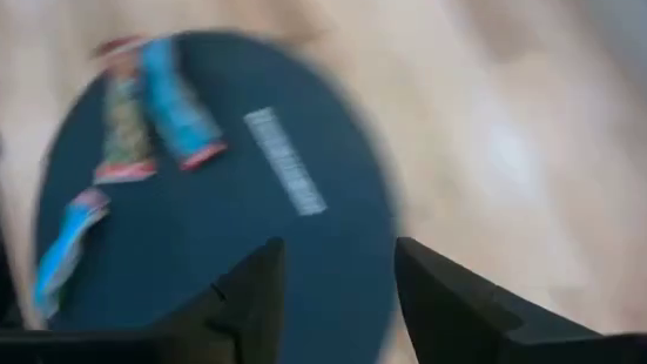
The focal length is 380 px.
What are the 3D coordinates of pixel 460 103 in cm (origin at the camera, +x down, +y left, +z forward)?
(-5.5, -9.6, 27.2)

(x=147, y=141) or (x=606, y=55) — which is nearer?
(x=606, y=55)

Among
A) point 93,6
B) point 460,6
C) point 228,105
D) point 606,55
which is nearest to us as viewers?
point 606,55

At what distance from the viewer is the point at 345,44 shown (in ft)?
0.984

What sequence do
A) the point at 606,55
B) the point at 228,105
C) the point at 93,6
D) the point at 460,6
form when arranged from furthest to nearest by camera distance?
the point at 93,6
the point at 228,105
the point at 460,6
the point at 606,55

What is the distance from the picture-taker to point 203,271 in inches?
12.56

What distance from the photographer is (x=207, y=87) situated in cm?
33.1

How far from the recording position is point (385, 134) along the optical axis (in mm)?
286

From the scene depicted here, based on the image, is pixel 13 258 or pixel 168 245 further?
pixel 13 258

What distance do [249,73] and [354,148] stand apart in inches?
4.43

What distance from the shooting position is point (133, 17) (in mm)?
366

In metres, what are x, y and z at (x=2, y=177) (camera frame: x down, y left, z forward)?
(-0.005, 0.360, 0.404)

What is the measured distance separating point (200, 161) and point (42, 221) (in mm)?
202

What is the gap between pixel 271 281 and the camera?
8.0 cm

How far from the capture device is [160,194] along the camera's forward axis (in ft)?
1.106

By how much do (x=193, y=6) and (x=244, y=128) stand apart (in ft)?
0.431

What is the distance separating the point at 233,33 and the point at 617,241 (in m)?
0.319

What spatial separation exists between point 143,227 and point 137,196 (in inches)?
1.15

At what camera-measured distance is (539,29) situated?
262 millimetres

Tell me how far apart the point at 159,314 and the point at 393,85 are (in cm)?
27.8

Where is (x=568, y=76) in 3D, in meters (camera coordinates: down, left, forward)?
(-0.068, -0.159, 0.255)

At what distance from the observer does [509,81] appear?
10.42 inches

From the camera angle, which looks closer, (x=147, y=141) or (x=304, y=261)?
(x=304, y=261)
